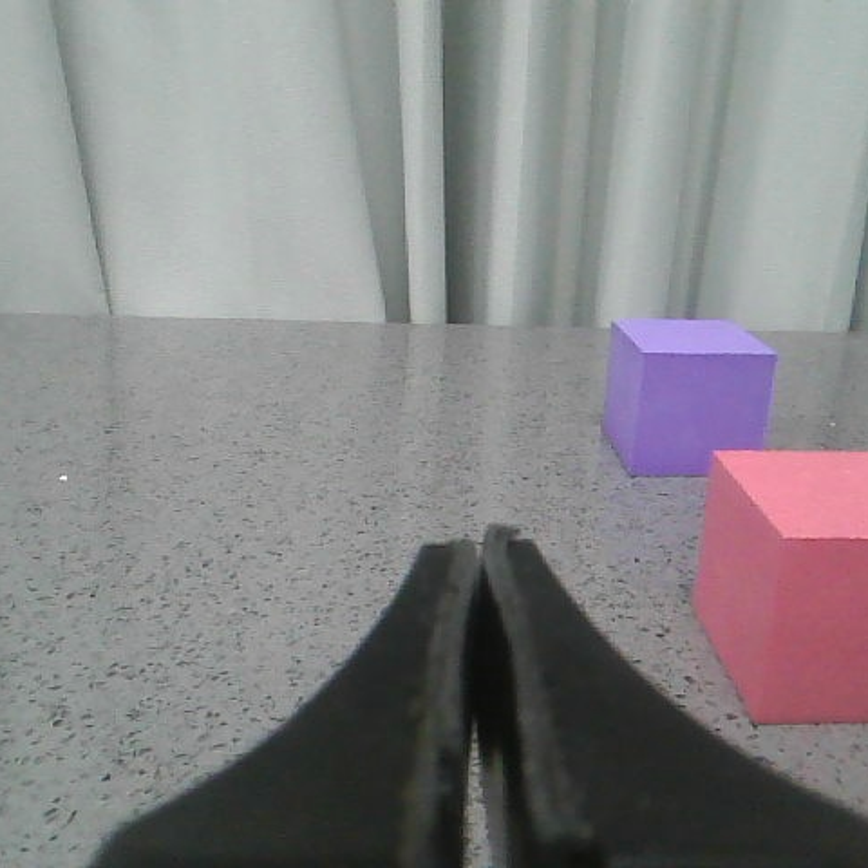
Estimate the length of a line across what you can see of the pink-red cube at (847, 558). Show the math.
Real span ~ 8.2 cm
Edge pixels: (845, 720), (849, 452)
Span in the image = sqrt((849 - 845)**2 + (720 - 452)**2) = 268 px
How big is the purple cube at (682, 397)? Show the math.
Real span ~ 7.9 cm
Edge pixels: (607, 395), (769, 400)
Span in the image = sqrt((769 - 607)**2 + (400 - 395)**2) = 162 px
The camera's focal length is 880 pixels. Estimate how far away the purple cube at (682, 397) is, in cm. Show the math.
Distance = focal length * real span / span in the image = 880 * 7.9 / 162 = 42.9 cm
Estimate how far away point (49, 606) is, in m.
0.294
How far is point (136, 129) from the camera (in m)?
0.613
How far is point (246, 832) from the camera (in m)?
0.058
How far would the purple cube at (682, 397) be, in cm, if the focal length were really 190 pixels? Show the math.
Distance = focal length * real span / span in the image = 190 * 7.9 / 162 = 9.3 cm
